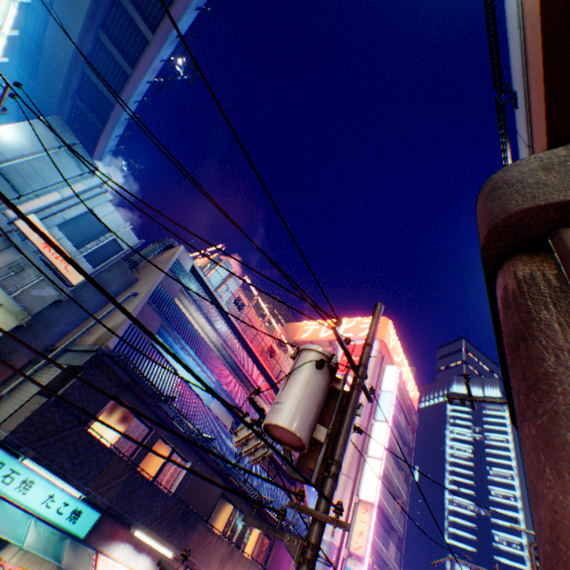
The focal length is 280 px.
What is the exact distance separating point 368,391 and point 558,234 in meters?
4.49

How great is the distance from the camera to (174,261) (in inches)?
672

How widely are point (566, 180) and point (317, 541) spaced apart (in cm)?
505

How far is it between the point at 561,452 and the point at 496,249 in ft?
7.33

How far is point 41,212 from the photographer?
10.9m

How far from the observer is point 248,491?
13.3m

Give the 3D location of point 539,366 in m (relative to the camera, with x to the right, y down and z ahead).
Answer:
(1.86, 0.60, 2.09)

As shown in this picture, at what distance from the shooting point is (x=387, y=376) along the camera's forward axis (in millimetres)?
31328

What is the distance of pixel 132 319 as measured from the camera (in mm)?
2359

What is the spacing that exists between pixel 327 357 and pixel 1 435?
8.96 meters

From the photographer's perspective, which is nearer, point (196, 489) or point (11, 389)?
point (11, 389)

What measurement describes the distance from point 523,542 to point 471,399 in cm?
7350

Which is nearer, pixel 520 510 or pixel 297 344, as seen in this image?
pixel 297 344

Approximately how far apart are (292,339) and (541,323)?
3625 centimetres

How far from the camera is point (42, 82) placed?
24250mm

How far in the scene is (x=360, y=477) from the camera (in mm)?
24406

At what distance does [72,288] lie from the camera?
11.4 meters

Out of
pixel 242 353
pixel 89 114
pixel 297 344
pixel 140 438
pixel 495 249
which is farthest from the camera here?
pixel 297 344

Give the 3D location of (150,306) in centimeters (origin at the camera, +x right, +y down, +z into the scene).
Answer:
(-613, 100, 1303)

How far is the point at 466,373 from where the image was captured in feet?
23.3

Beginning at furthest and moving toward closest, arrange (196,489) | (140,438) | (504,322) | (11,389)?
1. (196,489)
2. (140,438)
3. (11,389)
4. (504,322)

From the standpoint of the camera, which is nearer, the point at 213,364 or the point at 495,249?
the point at 495,249

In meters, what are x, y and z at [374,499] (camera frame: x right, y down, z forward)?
(7.10, 16.98, 22.59)
